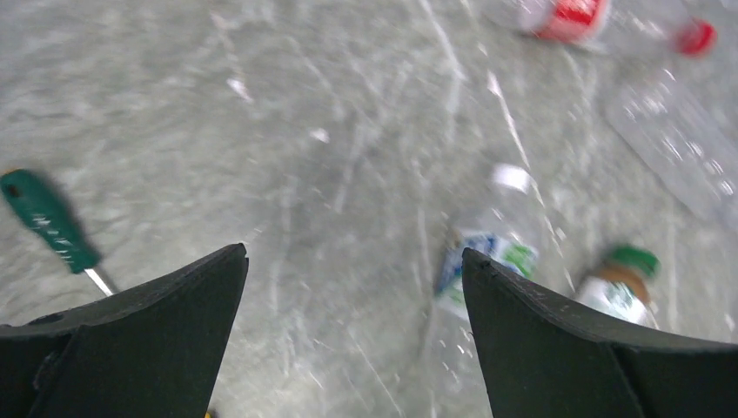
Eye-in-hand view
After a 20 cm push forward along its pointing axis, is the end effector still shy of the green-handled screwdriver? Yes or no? no
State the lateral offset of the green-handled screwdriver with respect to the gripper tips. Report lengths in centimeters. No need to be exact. Centering the tool tip on the green-handled screwdriver calls for a sideways translation of 23 cm to the left.
